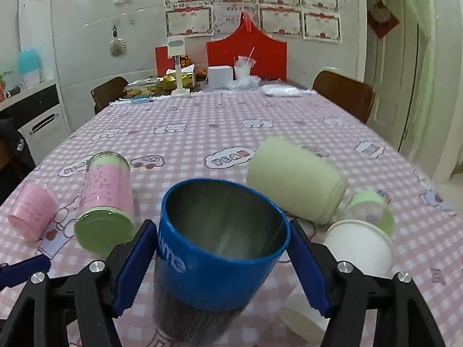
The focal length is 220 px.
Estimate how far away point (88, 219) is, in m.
0.178
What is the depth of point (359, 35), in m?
1.081
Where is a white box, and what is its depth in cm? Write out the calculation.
Pixel: (219, 76)
Endpoints: (207, 78), (233, 76)
Apparent size = √((233 − 207)² + (78 − 76)²) = 26 px
Physical size ≈ 10.7 cm
Depth = focal length × physical size / apparent size = 220 × 10.7 / 26 = 90.5 cm
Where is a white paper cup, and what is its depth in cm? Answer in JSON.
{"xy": [360, 247], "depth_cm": 13.1}
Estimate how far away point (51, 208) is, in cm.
24.1
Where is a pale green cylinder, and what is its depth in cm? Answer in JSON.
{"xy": [295, 179], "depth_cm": 22.2}
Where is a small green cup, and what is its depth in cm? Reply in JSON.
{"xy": [370, 206], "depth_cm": 18.3}
